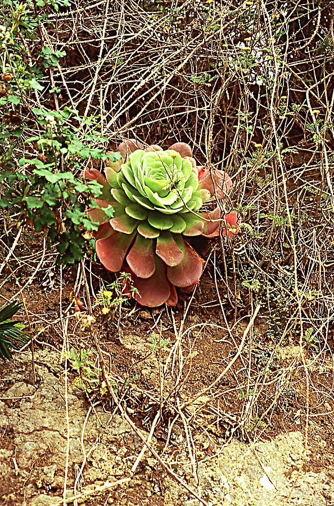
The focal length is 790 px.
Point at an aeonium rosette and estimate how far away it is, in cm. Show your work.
Position in the image: (158, 218)
Endpoints: (152, 306), (161, 148)
Span in pixels = √((161 - 152)² + (306 - 148)²) = 158 px
Actual span ≈ 30.9 cm
Depth = focal length × actual span / span in pixels = 790 × 30.9 / 158 = 154.5 cm
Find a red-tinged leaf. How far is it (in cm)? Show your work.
Position in the image: (153, 287)
Endpoints: (147, 305), (162, 261)
Span in pixels = √((162 - 147)² + (305 - 261)²) = 46 px
Actual span ≈ 9.0 cm
Depth = focal length × actual span / span in pixels = 790 × 9.0 / 46 = 154.6 cm
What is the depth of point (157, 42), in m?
1.807
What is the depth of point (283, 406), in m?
1.446
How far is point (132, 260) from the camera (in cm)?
152.1
